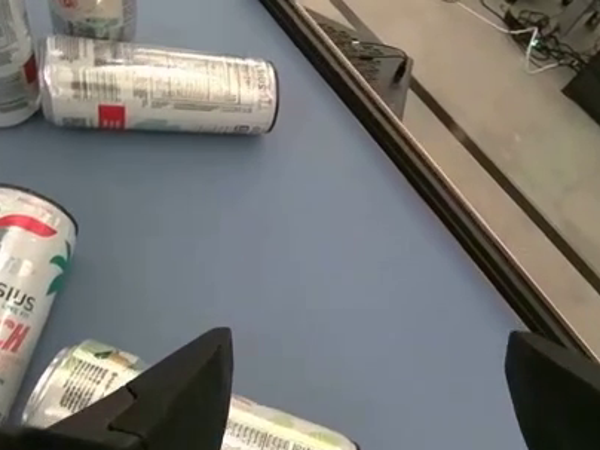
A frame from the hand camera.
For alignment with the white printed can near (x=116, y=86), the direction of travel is left.
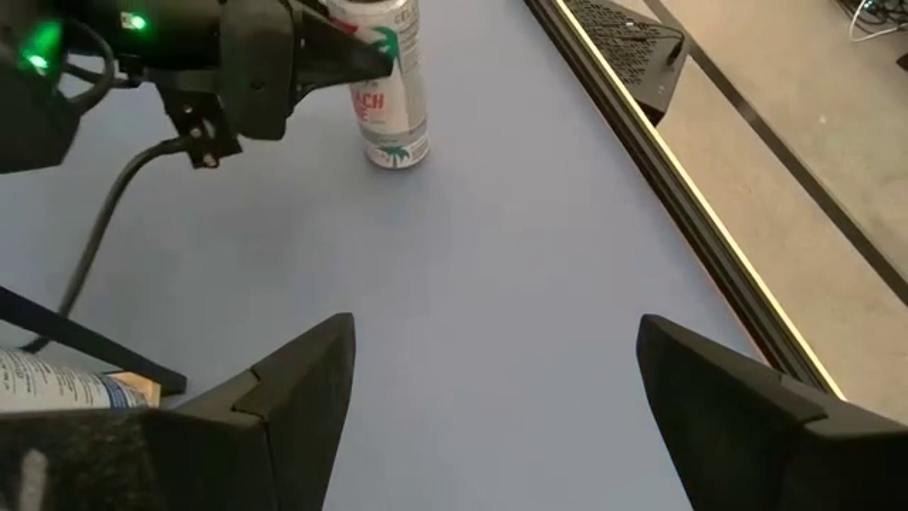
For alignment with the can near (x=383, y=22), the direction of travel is left.
